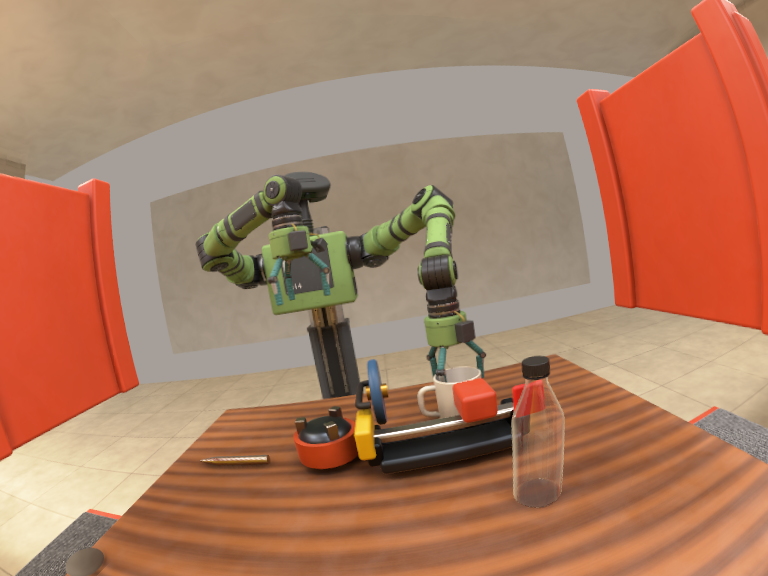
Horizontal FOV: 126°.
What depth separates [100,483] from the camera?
1.499 metres

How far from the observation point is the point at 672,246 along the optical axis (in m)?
0.438

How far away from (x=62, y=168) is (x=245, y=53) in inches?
132.84

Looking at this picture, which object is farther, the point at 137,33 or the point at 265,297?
the point at 265,297

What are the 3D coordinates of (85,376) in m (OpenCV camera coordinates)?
(-0.546, 0.162, 0.457)

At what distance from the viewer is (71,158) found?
10.261 feet

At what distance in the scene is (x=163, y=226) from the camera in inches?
244.59

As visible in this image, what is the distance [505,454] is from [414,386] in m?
0.405

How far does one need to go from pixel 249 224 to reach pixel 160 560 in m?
0.642

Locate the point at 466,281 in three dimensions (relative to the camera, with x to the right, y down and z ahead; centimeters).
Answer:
(155.5, -12.3, 644.0)

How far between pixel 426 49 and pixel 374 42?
1.984 ft

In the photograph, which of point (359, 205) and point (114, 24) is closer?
point (114, 24)

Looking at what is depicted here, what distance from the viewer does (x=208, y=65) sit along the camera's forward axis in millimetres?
2581

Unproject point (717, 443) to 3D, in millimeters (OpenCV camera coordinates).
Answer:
(480, 224, 299)

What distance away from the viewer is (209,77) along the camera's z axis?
2786mm

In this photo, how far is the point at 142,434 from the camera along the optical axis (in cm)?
233.6

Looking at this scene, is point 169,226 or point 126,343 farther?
point 169,226

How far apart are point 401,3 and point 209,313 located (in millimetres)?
6203

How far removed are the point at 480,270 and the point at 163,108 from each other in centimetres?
576.7

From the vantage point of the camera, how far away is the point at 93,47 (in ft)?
5.365

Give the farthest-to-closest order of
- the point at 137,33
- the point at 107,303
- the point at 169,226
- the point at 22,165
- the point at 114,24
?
the point at 169,226, the point at 22,165, the point at 137,33, the point at 114,24, the point at 107,303

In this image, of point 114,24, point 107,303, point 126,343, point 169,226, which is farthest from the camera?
point 169,226

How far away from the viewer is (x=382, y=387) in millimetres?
578
